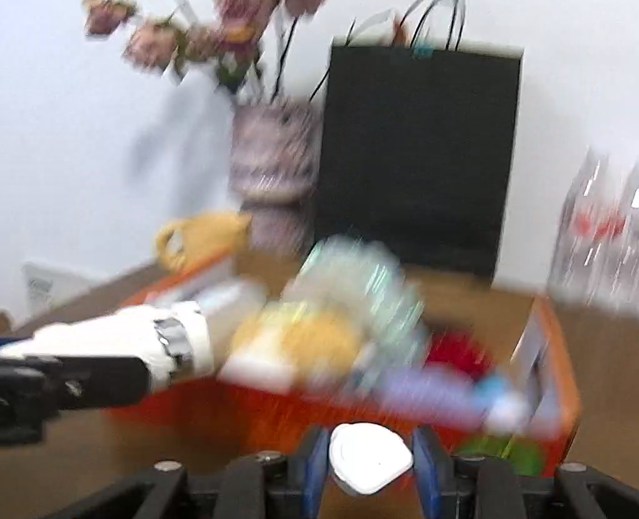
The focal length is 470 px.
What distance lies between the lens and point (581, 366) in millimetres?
421

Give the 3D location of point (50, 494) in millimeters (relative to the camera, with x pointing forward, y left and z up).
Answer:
(237, 181, -143)

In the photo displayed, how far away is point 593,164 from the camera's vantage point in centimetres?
55.1

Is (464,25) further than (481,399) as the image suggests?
Yes

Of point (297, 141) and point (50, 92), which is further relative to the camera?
point (50, 92)

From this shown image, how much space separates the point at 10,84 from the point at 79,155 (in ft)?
1.396

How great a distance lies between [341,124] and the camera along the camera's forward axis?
0.604 meters

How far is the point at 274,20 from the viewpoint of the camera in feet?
1.847

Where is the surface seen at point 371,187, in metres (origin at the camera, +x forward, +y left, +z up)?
(0.608, -0.066, 0.096)

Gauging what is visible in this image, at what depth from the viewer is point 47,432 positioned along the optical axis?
29.7 centimetres

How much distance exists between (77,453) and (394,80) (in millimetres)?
530

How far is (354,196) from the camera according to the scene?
2.038 feet

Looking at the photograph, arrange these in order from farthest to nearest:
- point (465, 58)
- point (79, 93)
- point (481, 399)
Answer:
point (79, 93) > point (465, 58) > point (481, 399)

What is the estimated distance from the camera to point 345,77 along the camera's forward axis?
0.587 metres

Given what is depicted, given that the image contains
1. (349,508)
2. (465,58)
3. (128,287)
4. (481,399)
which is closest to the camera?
(349,508)

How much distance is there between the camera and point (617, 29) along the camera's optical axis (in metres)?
0.505

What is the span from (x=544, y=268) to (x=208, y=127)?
629 millimetres

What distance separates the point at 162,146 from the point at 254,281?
52.1 cm

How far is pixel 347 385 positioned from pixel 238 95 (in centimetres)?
49.5

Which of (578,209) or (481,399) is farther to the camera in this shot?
(578,209)

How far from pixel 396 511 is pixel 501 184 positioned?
41.7cm

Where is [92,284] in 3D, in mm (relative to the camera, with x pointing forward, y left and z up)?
(1072, 573, -47)

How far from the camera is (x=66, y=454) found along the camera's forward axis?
10.88 inches
